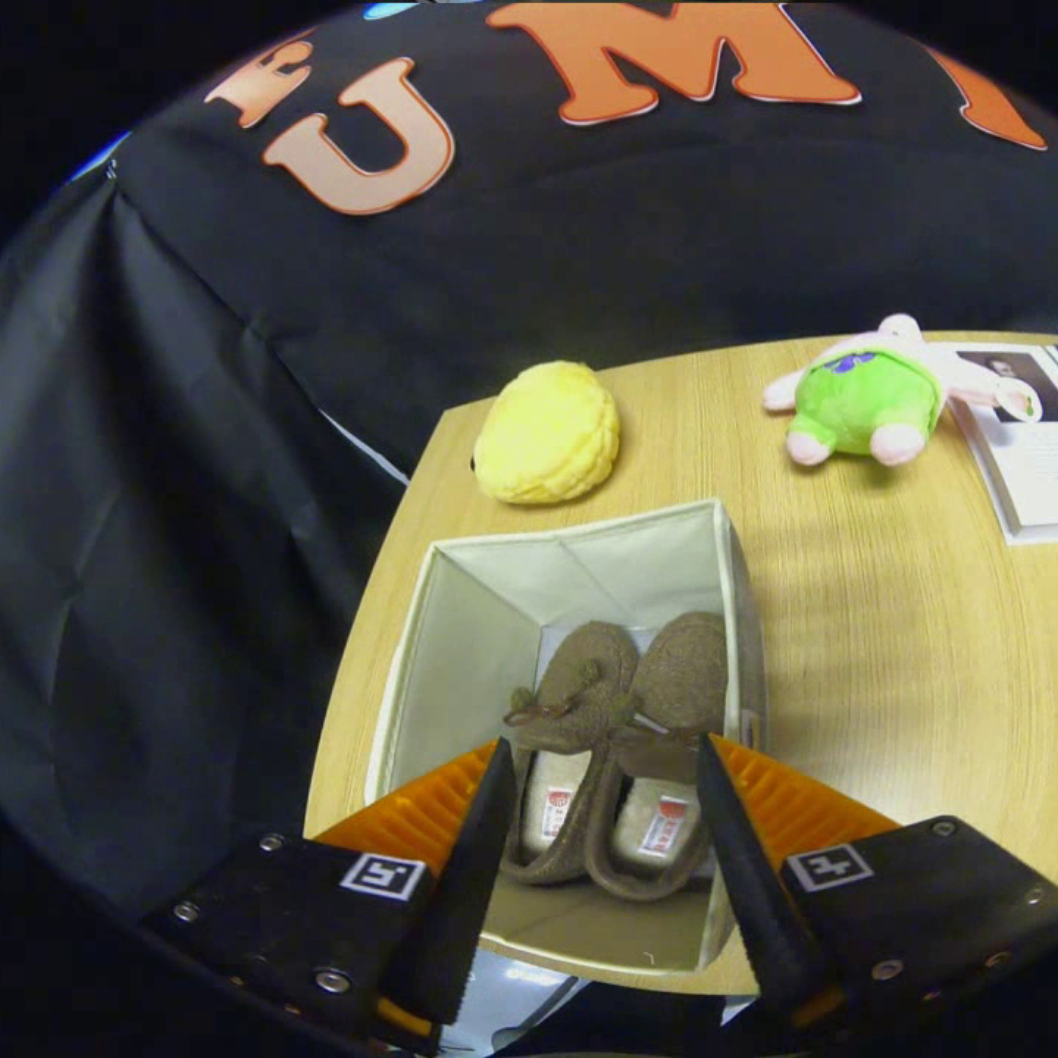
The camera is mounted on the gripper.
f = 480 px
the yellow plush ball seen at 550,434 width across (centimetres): 13.6
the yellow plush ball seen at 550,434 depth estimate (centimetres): 42.7
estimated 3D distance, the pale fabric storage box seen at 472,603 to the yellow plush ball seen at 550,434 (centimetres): 20.3
